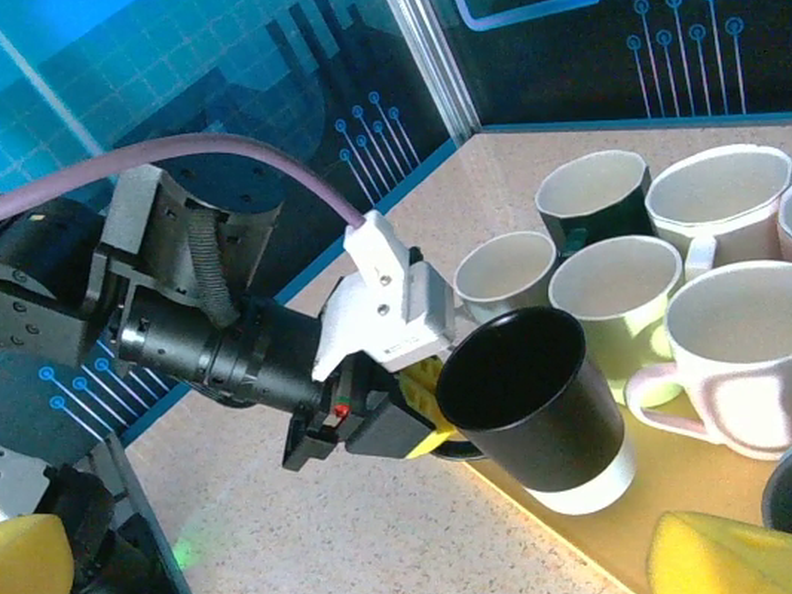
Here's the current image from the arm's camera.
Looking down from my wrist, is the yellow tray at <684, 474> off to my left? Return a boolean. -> false
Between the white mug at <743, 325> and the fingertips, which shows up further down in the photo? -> the fingertips
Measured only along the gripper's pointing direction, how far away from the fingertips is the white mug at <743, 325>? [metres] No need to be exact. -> 0.23 m
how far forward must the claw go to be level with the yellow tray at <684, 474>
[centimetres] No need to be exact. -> 22 cm
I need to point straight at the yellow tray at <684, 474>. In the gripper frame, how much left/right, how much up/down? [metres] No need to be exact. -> right 0.21 m, down 0.17 m
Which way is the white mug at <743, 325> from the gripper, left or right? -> right
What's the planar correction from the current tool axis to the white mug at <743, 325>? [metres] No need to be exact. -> right 0.22 m, down 0.07 m
